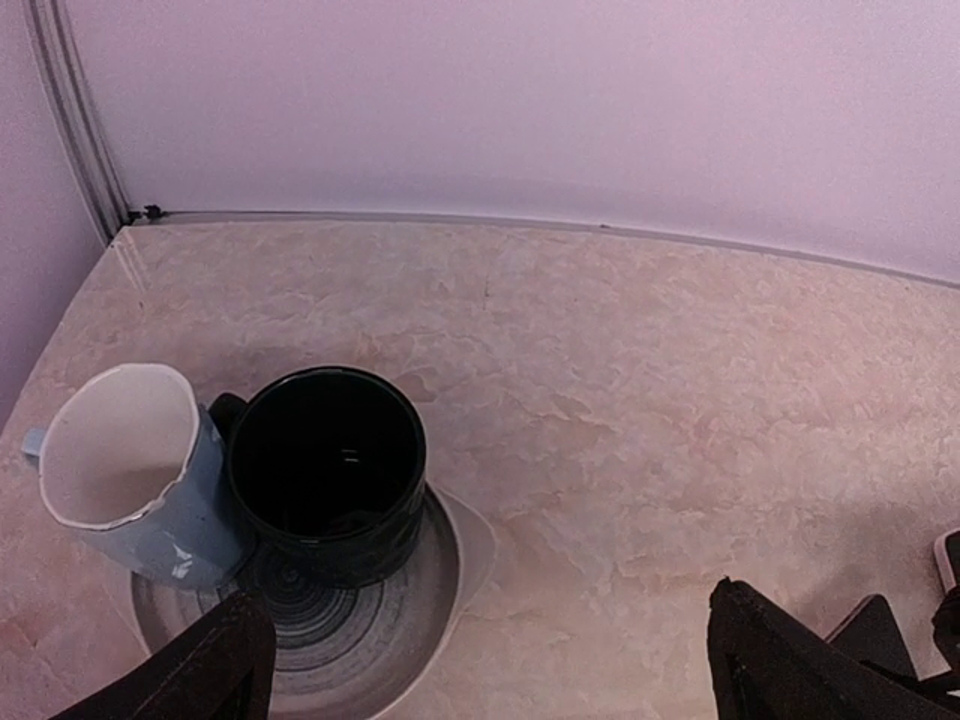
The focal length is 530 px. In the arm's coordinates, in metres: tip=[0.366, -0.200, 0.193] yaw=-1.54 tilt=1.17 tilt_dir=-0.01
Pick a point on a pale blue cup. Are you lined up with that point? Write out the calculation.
Pale blue cup: at (128, 473)
Spot straight below the gripper: (455, 696)
Error right in the image ≈ -0.168 m
Error up in the image ≈ 0.079 m
Image right, in the arm's axes = (cos(yaw), sin(yaw)) = (cos(-1.54), sin(-1.54)) = (0.031, -1.000)
Image up, in the arm's axes = (-sin(yaw), cos(yaw)) = (1.000, 0.031)
Move = error right × image right + error up × image up = -0.168 × (0.031, -1.000) + 0.079 × (1.000, 0.031) = (0.074, 0.170) m
Goal = tip + move = (0.366, -0.200) + (0.074, 0.170) = (0.440, -0.030) m
Distance to move = √(0.074² + 0.170²) = 0.185 m
Lined up (within 0.02 m)? 0.185 ≥ 0.02, so no
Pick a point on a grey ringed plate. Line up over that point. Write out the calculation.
Grey ringed plate: at (347, 647)
Spot straight below the gripper: (455, 696)
Error right in the image ≈ -0.055 m
Error up in the image ≈ 0.023 m
Image right, in the arm's axes = (cos(yaw), sin(yaw)) = (cos(-1.54), sin(-1.54)) = (0.031, -1.000)
Image up, in the arm's axes = (-sin(yaw), cos(yaw)) = (1.000, 0.031)
Move = error right × image right + error up × image up = -0.055 × (0.031, -1.000) + 0.023 × (1.000, 0.031) = (0.021, 0.056) m
Goal = tip + move = (0.366, -0.200) + (0.021, 0.056) = (0.387, -0.144) m
Distance to move = √(0.021² + 0.056²) = 0.060 m
Already lined up (within 0.02 m)? 0.060 ≥ 0.02, so no
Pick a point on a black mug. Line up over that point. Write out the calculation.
Black mug: at (326, 470)
Spot straight below the gripper: (455, 696)
Error right in the image ≈ -0.073 m
Error up in the image ≈ 0.115 m
Image right, in the arm's axes = (cos(yaw), sin(yaw)) = (cos(-1.54), sin(-1.54)) = (0.031, -1.000)
Image up, in the arm's axes = (-sin(yaw), cos(yaw)) = (1.000, 0.031)
Move = error right × image right + error up × image up = -0.073 × (0.031, -1.000) + 0.115 × (1.000, 0.031) = (0.113, 0.077) m
Goal = tip + move = (0.366, -0.200) + (0.113, 0.077) = (0.479, -0.123) m
Distance to move = √(0.113² + 0.077²) = 0.137 m
Already lined up (within 0.02 m)? 0.137 ≥ 0.02, so no
